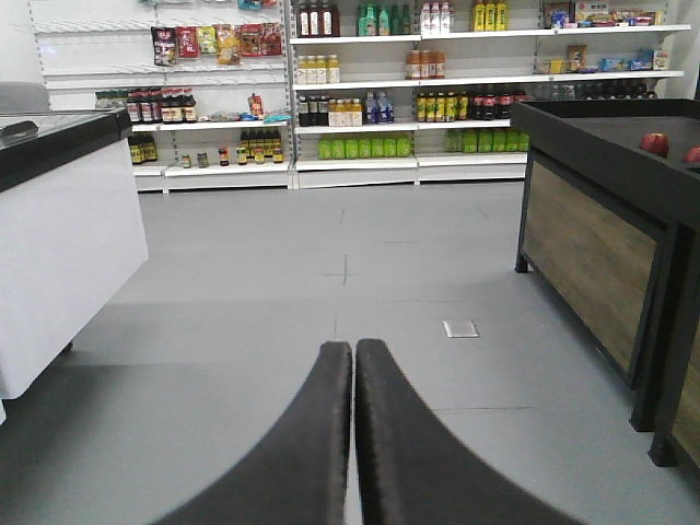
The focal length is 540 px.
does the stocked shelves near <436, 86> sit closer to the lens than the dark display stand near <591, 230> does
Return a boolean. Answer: false
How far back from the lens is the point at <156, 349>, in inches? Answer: Somewhere near 78 inches.
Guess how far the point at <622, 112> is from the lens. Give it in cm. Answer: The point at <622, 112> sits about 229 centimeters away.
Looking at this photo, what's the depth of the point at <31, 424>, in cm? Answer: Approximately 161 centimeters.
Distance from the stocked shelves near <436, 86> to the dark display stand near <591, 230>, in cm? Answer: They're about 261 centimeters apart.
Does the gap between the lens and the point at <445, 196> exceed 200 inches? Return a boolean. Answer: false
